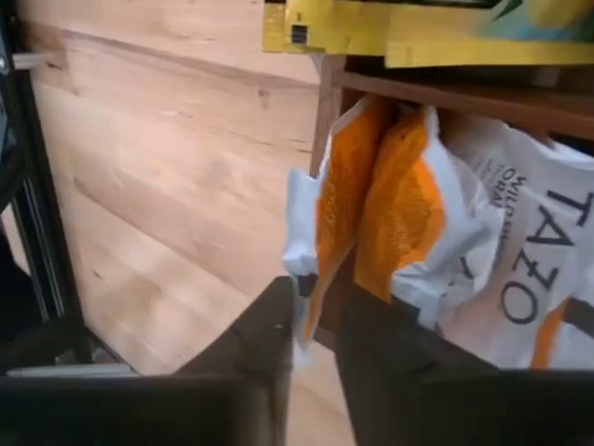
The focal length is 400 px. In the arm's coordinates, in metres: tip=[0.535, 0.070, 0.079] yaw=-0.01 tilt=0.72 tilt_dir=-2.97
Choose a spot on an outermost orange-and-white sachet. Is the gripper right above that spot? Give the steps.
Outermost orange-and-white sachet: at (319, 223)
Spot straight below the gripper: (432, 201)
Offset right in the picture ≈ 0.004 m
Offset up in the picture ≈ 0.024 m (measured parallel to the ground, though from here the point appears below the landing spot)
Picture right, in the arm's axes = (cos(yaw), sin(yaw)) = (cos(-0.01), sin(-0.01)) = (1.000, -0.010)
Picture up, in the arm's axes = (-sin(yaw), cos(yaw)) = (0.010, 1.000)
Move = offset right × picture right + offset up × picture up = 0.004 × (1.000, -0.010) + 0.024 × (0.010, 1.000) = (0.004, 0.024) m
Goal = tip + move = (0.535, 0.070) + (0.004, 0.024) = (0.539, 0.094) m
Distance to move = √(0.004² + 0.024²) = 0.024 m
Lined up (within 0.02 m)? 0.024 ≥ 0.02, so no
